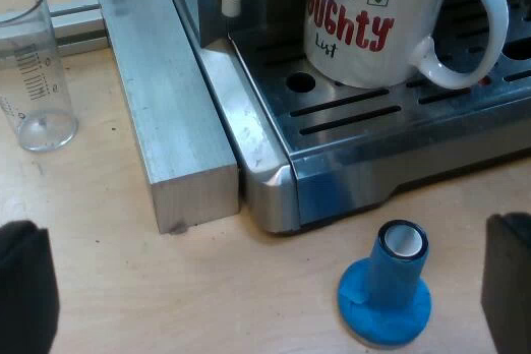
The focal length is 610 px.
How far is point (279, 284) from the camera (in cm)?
35.7
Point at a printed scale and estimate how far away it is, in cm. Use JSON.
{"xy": [35, 77], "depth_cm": 37.2}
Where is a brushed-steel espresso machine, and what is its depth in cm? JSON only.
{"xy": [266, 171], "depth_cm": 34.6}
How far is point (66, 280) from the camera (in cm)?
35.8
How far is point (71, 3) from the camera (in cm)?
48.5
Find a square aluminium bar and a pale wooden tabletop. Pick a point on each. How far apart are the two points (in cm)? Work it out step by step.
Square aluminium bar: pixel (164, 120), depth ≈ 37.4 cm
Pale wooden tabletop: pixel (108, 201), depth ≈ 39.5 cm
Offset across the image ≈ 6.5 cm
Depth offset = 39.5 − 37.4 = 2.1 cm
Total distance = √(offset across the image² + depth offset²) = √(6.5² + 2.1²) = 6.8 cm
